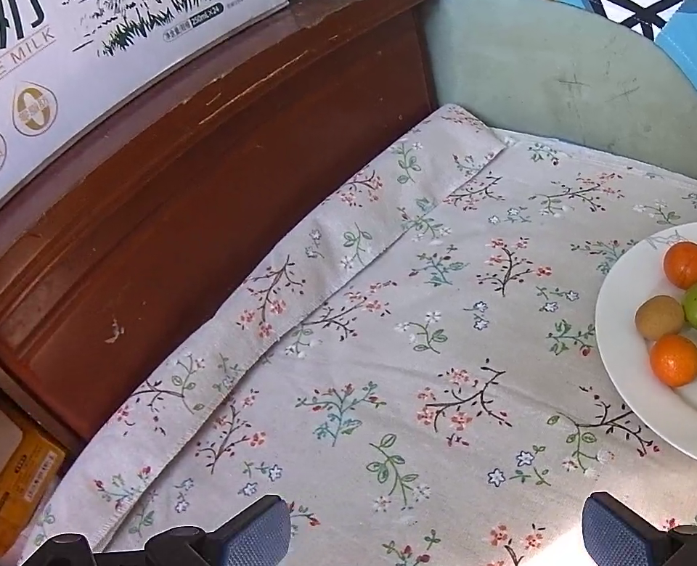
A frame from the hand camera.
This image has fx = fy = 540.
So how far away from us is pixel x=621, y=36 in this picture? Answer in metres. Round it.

0.38

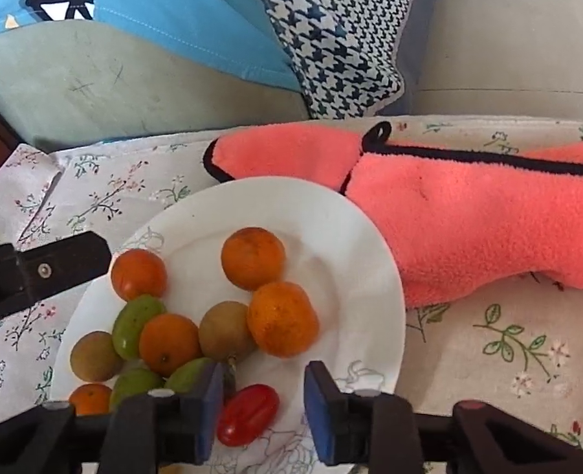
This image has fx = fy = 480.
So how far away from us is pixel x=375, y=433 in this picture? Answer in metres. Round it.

0.08

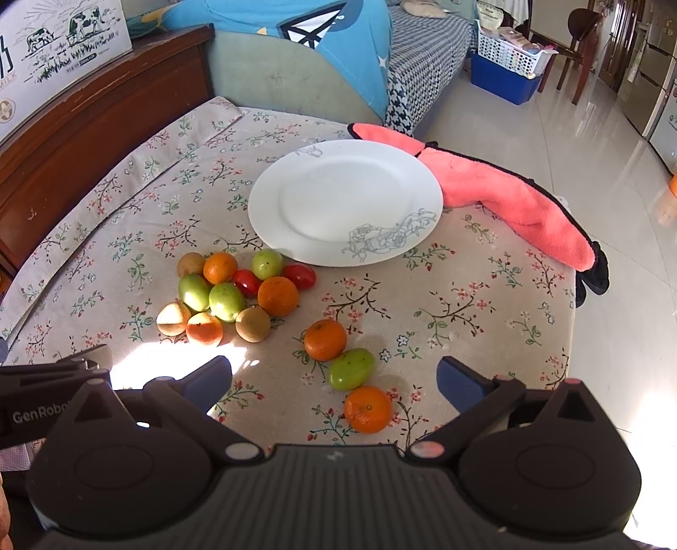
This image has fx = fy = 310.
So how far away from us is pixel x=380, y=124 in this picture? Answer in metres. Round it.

0.46

